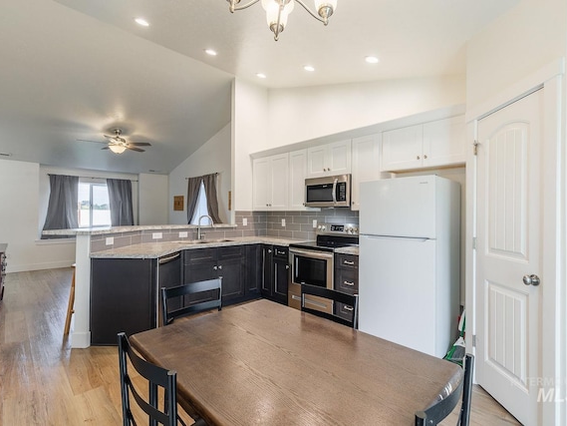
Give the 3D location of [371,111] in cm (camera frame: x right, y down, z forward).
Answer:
(116, -134, 386)

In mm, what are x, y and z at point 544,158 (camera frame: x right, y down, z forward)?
(1494, -313, 1658)

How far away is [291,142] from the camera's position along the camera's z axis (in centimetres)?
476

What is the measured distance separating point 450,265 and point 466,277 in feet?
1.23

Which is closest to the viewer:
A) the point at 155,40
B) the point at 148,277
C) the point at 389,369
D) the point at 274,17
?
the point at 389,369

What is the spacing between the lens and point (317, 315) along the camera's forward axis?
1731mm

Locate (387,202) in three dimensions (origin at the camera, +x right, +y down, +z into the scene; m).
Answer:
(0.99, -0.10, 2.81)

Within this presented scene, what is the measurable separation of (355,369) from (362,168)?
281 centimetres

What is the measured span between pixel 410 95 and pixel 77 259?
4.01m

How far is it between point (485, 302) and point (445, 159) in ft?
4.53

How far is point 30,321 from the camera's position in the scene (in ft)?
11.7

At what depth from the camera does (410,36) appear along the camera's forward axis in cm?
258

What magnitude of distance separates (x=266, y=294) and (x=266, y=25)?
130 inches

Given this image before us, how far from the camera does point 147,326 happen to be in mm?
2898

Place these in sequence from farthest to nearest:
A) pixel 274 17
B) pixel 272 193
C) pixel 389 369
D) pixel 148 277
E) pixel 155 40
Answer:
1. pixel 272 193
2. pixel 155 40
3. pixel 148 277
4. pixel 274 17
5. pixel 389 369

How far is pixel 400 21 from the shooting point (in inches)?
94.3

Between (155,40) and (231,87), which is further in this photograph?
(231,87)

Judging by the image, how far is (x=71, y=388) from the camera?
2212mm

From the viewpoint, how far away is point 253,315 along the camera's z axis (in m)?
1.66

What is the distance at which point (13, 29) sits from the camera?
3.28m

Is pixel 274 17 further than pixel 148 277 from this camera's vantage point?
No

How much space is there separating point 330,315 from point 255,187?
342 cm

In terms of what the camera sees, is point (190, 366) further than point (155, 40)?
No
